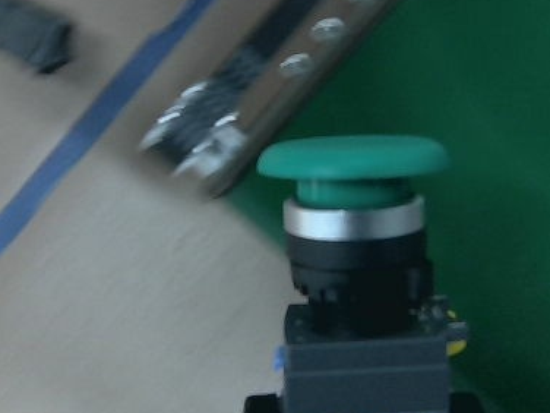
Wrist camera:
Operator: how far between the surface at (269, 412) and the surface at (514, 353)
Round it.
Robot: 10 centimetres
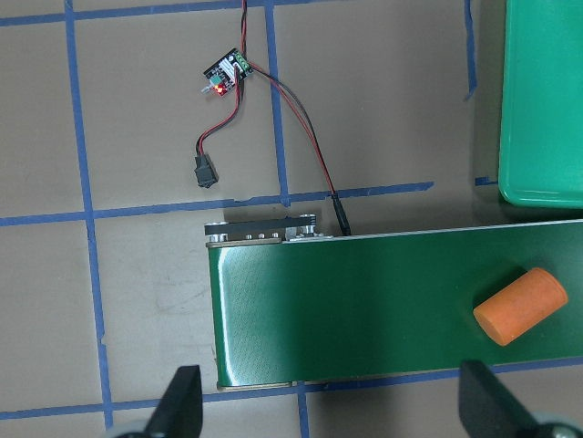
Operator: how far between the surface at (225, 172) and the surface at (140, 329)
Round it.
Robot: 22 centimetres
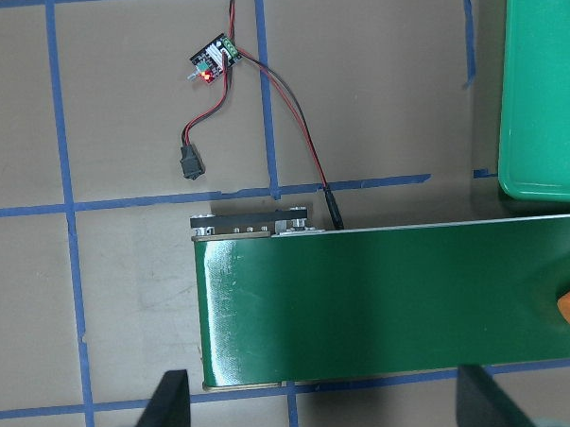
Operator: how far between the surface at (561, 175) and the surface at (505, 79)
Round it.
Robot: 14 centimetres
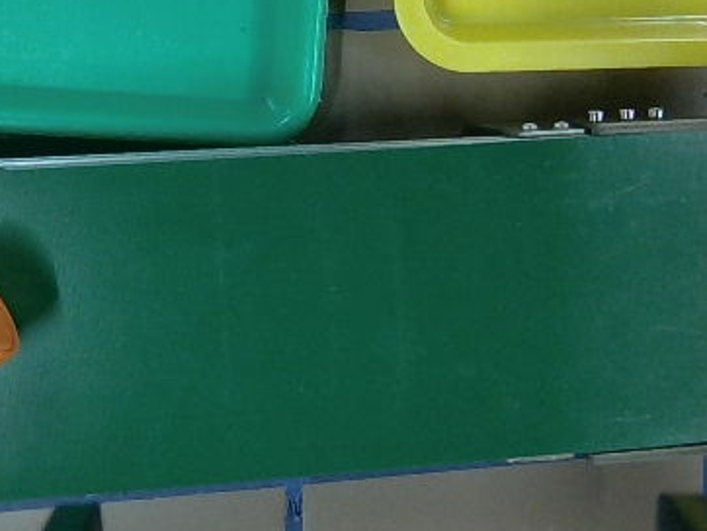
Operator: how far between the surface at (592, 285) and the surface at (627, 180)
Round it.
Robot: 5 centimetres
